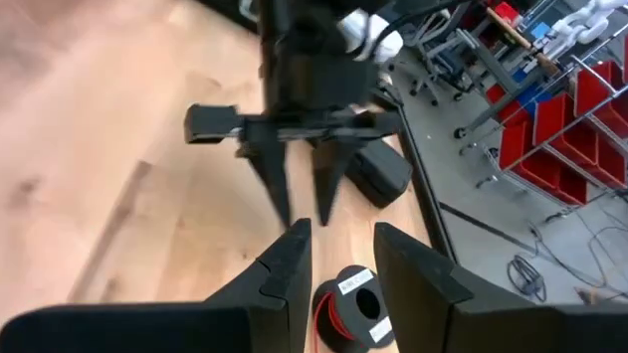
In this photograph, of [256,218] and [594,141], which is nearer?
[256,218]

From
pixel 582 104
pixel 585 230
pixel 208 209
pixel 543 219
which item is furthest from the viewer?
pixel 585 230

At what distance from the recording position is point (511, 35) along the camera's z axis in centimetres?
313.8

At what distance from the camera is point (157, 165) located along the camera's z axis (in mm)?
272

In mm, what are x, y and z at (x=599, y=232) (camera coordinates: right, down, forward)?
(3452, 674, 3861)

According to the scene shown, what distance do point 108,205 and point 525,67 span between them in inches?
146.08

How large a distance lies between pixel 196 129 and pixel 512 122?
10.741ft

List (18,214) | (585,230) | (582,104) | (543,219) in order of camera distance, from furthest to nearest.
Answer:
(585,230)
(543,219)
(582,104)
(18,214)

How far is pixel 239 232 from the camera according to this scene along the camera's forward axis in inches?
10.90

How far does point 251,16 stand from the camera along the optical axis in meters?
0.50

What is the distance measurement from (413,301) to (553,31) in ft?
11.60

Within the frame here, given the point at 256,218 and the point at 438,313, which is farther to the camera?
the point at 256,218

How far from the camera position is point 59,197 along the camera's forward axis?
215 mm

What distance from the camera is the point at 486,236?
228.8 centimetres

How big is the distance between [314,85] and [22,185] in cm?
20.1

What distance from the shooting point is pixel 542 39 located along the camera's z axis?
2.78 metres

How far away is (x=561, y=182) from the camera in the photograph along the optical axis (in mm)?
2879

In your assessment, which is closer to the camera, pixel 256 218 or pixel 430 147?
pixel 256 218

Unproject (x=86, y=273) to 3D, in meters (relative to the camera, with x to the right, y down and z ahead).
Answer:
(-0.141, 0.060, 0.197)

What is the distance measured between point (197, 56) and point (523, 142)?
295.9cm

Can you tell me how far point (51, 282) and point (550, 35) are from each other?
3.57m

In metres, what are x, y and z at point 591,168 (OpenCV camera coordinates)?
(2.337, -0.067, 2.691)

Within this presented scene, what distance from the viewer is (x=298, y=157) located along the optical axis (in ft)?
1.26
